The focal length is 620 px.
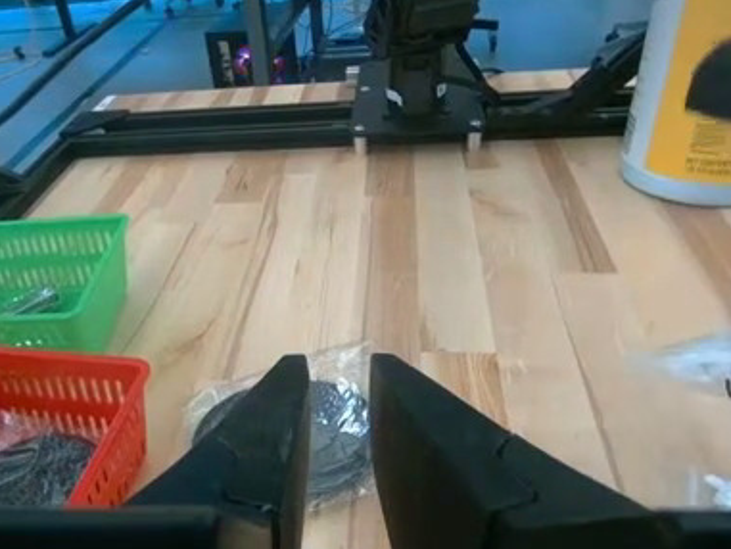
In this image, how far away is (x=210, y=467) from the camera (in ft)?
0.21

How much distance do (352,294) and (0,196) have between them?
1.178ft

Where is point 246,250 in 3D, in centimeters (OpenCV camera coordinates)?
(-9.4, -1.9, 48.0)

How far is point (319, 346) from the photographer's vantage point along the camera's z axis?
38.7 centimetres

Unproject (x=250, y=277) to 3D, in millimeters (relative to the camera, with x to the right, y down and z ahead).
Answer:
(-85, 2, 450)

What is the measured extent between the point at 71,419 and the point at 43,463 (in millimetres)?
33

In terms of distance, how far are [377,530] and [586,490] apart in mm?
240

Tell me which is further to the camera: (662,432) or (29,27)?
(29,27)

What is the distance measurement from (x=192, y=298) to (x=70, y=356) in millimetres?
136

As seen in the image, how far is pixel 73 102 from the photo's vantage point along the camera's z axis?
3.22 meters

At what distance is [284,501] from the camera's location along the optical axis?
0.196ft

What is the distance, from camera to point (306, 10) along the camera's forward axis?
2756mm

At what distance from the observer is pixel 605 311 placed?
0.41 m

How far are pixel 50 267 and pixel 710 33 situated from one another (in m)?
0.48

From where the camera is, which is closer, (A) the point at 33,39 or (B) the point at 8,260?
(B) the point at 8,260

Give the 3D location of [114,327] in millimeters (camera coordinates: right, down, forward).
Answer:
(-172, 36, 407)

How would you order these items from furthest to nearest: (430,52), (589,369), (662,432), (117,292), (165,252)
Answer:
(430,52) > (165,252) > (117,292) > (589,369) > (662,432)

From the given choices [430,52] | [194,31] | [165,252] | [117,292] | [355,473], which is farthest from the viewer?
[194,31]

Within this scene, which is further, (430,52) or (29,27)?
(29,27)

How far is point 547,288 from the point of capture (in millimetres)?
425

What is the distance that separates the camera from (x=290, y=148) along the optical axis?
2.063 feet

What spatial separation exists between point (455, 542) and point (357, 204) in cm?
46.9

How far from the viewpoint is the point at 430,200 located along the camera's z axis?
52.9 cm
